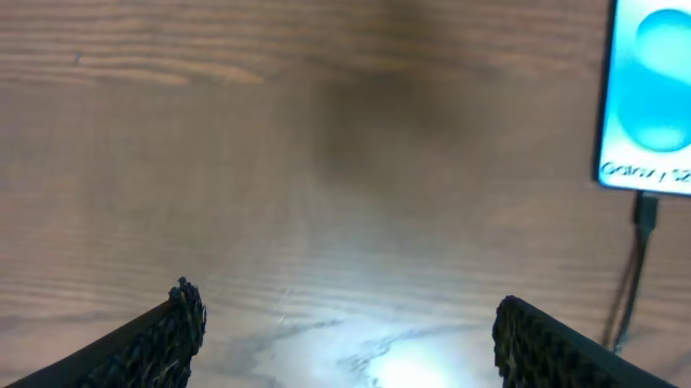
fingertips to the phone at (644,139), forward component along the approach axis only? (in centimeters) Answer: around 16.5 cm
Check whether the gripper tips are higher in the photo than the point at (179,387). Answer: yes
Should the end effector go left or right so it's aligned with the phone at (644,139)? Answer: right
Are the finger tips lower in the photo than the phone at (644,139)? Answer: yes
